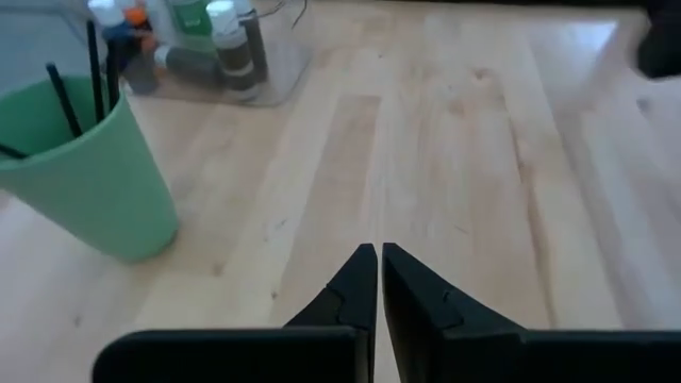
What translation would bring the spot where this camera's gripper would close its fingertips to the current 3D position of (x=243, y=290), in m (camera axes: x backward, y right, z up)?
(-0.139, -0.082, -0.050)

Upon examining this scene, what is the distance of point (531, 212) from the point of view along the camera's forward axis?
0.931 ft

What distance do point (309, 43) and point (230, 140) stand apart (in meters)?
0.22

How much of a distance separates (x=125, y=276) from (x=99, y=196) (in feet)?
0.28

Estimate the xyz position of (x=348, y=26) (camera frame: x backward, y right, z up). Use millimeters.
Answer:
(-514, 8, 254)

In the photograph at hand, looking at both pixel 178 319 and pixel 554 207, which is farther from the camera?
pixel 554 207

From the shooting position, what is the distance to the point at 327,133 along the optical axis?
1.171 ft

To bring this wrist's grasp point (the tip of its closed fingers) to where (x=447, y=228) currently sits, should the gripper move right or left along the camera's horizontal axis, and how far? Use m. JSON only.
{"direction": "right", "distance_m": 0.073}

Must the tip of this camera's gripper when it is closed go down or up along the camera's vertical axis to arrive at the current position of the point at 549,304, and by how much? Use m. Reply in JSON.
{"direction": "down", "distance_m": 0.056}

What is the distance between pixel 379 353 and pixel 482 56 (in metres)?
0.39

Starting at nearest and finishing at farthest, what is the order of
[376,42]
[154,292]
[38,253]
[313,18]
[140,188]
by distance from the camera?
[140,188] < [154,292] < [38,253] < [376,42] < [313,18]

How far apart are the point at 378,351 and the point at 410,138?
20.7cm

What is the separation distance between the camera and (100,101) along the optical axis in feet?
0.70

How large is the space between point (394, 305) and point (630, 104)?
0.43 m

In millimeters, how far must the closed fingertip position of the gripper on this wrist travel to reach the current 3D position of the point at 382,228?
171

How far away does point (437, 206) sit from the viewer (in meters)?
0.29

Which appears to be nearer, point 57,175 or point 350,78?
point 57,175

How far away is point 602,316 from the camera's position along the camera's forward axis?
226 mm

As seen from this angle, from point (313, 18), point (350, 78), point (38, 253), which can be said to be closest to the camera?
point (38, 253)

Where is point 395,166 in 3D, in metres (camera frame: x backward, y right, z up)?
(-0.324, 0.049, 0.027)

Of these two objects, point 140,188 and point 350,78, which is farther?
point 350,78

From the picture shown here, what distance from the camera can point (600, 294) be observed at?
23.7 cm

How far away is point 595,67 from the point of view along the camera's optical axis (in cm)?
42.0

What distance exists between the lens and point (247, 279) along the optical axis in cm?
25.5

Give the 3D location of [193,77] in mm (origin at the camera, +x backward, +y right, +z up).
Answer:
(-380, -166, 131)

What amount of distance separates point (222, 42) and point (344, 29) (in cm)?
22.5

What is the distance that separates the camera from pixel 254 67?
1.176ft
